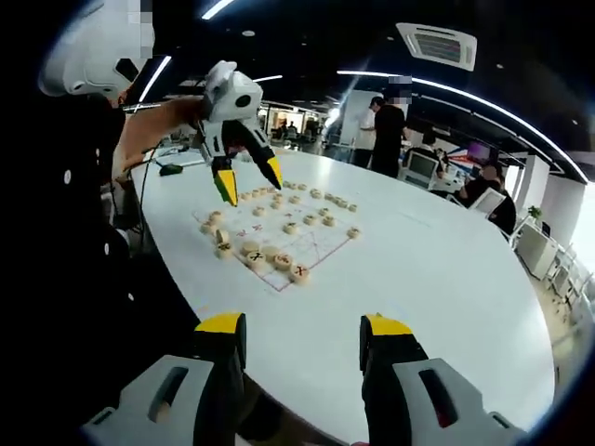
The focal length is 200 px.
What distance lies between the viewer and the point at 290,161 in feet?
3.352

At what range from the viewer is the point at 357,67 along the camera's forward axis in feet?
10.447

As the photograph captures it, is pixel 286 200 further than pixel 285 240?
Yes

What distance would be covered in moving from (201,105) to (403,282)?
1.379 ft

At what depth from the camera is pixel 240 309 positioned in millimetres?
199

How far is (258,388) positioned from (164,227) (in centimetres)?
33.1

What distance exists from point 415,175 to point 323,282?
2737mm

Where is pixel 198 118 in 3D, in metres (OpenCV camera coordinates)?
(-0.160, -0.161, 0.237)

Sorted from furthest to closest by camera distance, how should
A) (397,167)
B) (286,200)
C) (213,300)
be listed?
(397,167)
(286,200)
(213,300)

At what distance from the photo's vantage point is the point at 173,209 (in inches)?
14.88

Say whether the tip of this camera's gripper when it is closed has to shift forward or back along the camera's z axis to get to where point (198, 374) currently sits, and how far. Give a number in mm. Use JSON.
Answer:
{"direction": "back", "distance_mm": 83}

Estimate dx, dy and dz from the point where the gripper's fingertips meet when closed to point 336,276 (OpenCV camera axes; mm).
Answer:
(36, 20, 146)

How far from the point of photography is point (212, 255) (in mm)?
273

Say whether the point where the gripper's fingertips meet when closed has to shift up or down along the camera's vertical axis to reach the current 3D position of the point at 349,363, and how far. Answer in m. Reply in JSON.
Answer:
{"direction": "down", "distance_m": 0.083}

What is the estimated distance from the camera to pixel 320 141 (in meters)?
4.807

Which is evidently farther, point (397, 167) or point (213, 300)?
point (397, 167)

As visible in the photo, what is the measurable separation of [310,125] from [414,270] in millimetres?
5370

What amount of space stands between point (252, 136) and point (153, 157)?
1.017m

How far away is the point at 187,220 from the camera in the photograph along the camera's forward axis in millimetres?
347

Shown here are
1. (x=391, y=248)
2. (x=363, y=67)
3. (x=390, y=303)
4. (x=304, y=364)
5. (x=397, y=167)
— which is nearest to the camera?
(x=304, y=364)

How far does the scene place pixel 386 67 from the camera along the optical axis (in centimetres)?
283.9

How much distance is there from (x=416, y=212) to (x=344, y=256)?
417 mm

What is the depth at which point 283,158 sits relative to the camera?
1.052 metres

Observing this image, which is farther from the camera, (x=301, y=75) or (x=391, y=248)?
(x=301, y=75)

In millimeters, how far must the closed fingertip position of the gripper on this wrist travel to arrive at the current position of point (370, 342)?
55

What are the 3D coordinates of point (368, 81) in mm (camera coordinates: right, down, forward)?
(1632, -3579, 3758)

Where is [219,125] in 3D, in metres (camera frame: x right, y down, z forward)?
(-0.117, -0.138, 0.233)
